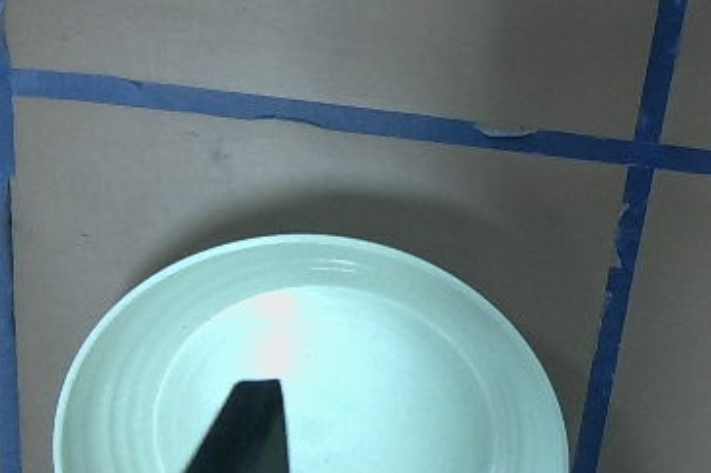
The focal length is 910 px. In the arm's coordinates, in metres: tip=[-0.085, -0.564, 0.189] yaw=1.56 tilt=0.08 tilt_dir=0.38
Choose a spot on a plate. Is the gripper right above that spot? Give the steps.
Plate: at (426, 438)
Where the gripper would land: (519, 150)
Error right in the image ≈ -0.039 m
Error up in the image ≈ -0.118 m
Image right, in the arm's axes = (cos(yaw), sin(yaw)) = (cos(1.56), sin(1.56)) = (0.011, 1.000)
Image up, in the arm's axes = (-sin(yaw), cos(yaw)) = (-1.000, 0.011)
Move = error right × image right + error up × image up = -0.039 × (0.011, 1.000) + (-0.118) × (-1.000, 0.011) = (0.118, -0.040) m
New position = tip + move = (-0.085, -0.564) + (0.118, -0.040) = (0.033, -0.604) m
Length of the move = √(0.118² + (-0.040)²) = 0.125 m
Lined up (within 0.02 m)? 0.125 ≥ 0.02, so no
